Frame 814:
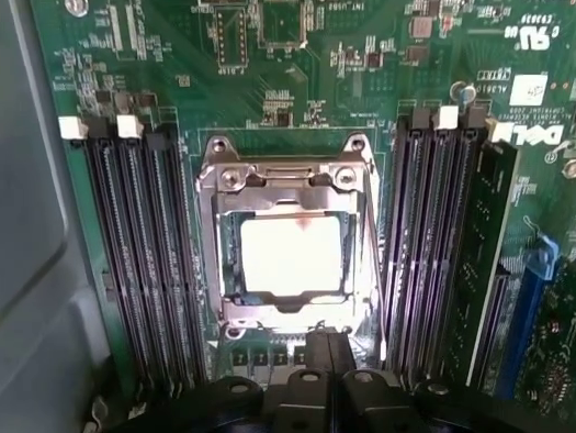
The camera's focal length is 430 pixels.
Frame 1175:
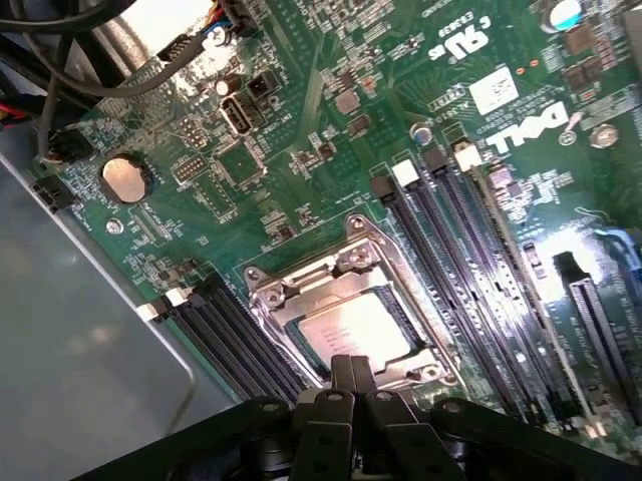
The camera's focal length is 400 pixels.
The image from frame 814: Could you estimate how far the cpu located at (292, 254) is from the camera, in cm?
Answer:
As far as I can tell, the cpu located at (292, 254) is 18.9 cm from the camera.
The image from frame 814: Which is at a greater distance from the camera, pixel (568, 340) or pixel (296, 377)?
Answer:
Given pixel (568, 340) and pixel (296, 377), the farther one from the lens is pixel (568, 340).
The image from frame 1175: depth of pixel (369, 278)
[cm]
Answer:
The distance between the camera and pixel (369, 278) comes out to 17.0 cm.
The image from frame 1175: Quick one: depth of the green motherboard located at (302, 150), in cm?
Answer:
Relative to the camera, the green motherboard located at (302, 150) sits at a depth of 15.8 cm.
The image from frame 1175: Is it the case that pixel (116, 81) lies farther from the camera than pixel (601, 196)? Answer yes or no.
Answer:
Yes.
